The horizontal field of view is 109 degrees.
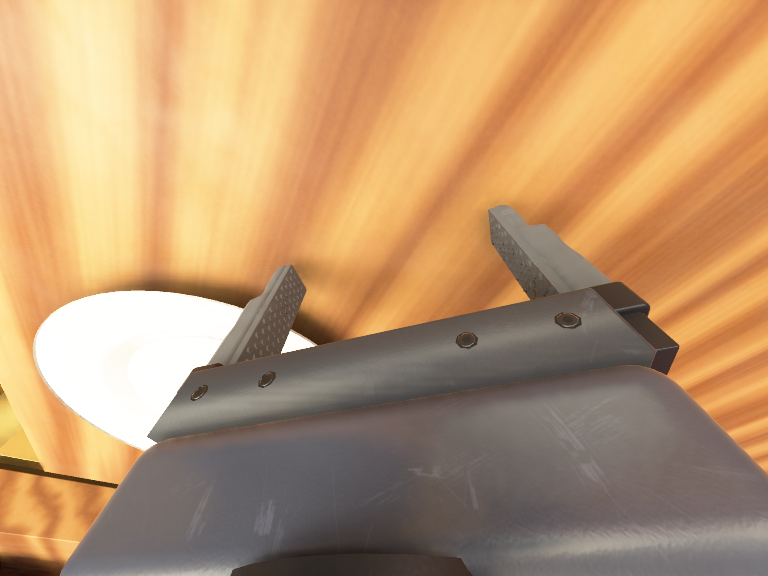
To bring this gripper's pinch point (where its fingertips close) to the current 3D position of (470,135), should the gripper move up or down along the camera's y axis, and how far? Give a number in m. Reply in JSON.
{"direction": "up", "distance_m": 0.052}

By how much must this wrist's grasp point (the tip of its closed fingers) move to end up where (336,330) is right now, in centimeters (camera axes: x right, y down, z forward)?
(-3.8, 5.1, 4.9)

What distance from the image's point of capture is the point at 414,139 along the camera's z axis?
13.0 cm

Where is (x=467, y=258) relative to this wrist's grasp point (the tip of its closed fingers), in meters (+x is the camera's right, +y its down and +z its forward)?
(0.048, 0.002, 0.012)

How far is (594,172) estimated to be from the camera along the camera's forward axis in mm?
137

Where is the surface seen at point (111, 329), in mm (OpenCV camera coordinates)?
(-184, 28, 185)

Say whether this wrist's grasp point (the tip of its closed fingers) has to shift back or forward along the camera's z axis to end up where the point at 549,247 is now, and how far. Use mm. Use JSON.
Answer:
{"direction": "back", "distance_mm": 57}

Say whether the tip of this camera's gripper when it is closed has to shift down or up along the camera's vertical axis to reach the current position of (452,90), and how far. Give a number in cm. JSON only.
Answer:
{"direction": "up", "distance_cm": 6.6}

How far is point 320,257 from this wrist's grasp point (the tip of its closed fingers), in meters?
0.043

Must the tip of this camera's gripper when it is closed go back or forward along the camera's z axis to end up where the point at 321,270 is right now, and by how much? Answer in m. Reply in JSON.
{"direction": "forward", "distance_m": 0.019}

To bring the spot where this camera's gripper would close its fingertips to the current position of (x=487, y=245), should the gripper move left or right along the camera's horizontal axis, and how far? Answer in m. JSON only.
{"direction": "right", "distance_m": 0.059}

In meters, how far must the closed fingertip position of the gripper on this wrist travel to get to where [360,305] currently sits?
0.051

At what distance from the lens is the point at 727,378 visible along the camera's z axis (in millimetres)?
230

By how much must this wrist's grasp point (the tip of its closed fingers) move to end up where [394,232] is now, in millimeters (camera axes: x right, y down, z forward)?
(4, -12, 3)

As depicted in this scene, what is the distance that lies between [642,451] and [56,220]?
0.259 meters

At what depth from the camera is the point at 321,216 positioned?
0.153m

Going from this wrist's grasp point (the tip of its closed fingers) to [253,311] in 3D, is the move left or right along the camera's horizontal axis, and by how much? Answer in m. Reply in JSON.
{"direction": "left", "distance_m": 0.062}

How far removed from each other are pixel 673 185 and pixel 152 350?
351 millimetres

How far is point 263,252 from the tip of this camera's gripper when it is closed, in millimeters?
77

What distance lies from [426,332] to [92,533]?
0.244 feet
